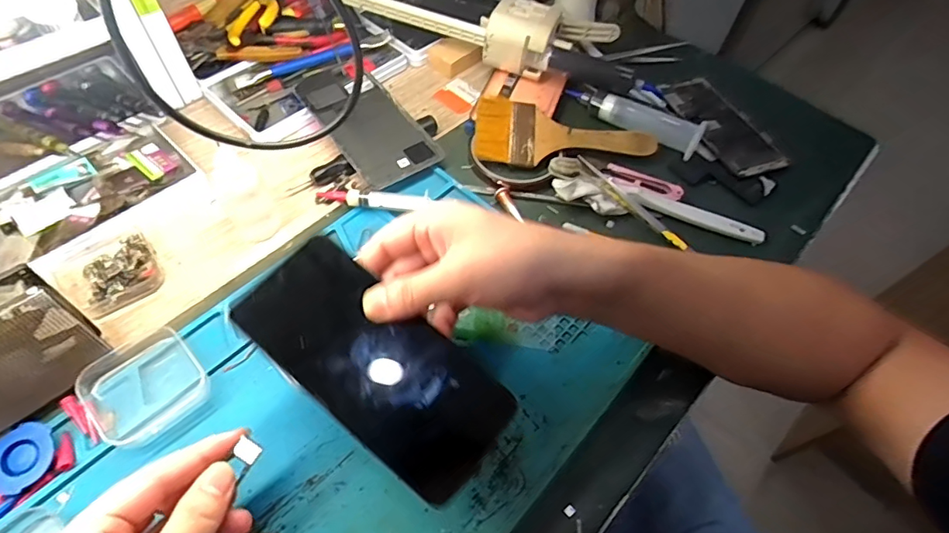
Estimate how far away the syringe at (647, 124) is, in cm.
47.6
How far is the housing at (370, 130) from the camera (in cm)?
46.6
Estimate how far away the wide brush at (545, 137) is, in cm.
46.1
